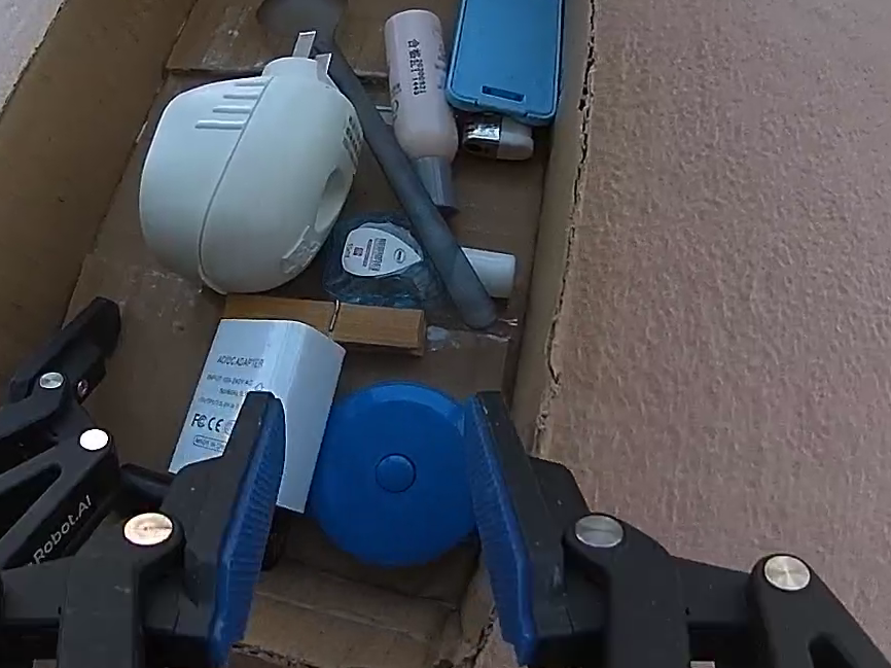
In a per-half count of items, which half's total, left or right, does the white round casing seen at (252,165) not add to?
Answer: right
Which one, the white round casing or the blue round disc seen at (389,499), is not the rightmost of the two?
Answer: the white round casing
